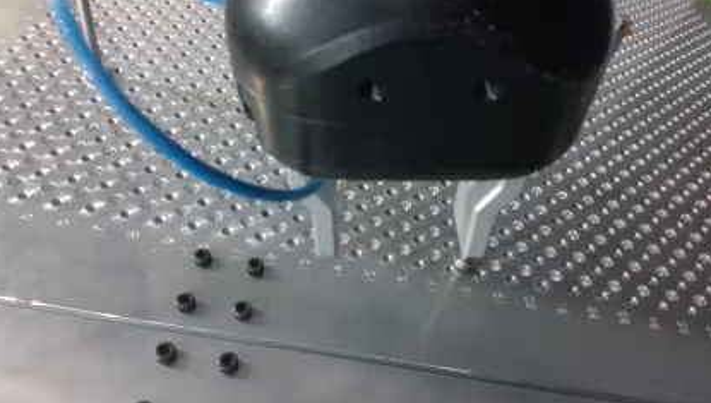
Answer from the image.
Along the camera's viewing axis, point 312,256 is 317mm out.
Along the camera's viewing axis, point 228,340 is 270mm out.
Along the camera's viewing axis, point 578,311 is 321mm out.
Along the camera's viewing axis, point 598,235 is 372mm out.
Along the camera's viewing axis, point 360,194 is 361mm out.
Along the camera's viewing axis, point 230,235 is 318mm out.
